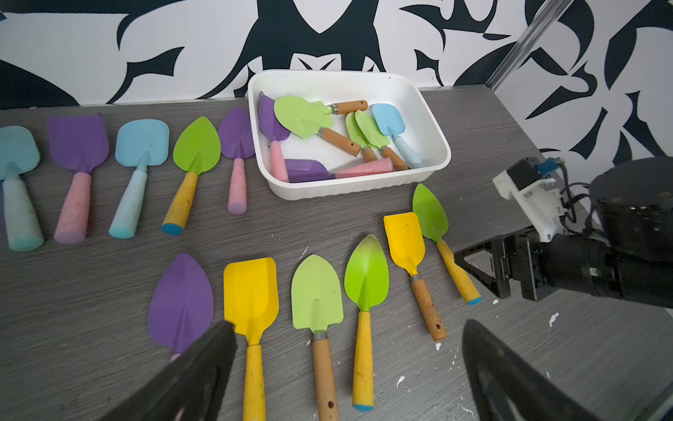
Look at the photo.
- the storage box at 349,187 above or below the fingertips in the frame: above
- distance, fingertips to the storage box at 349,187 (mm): 307
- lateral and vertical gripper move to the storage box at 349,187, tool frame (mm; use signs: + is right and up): (10, -68)
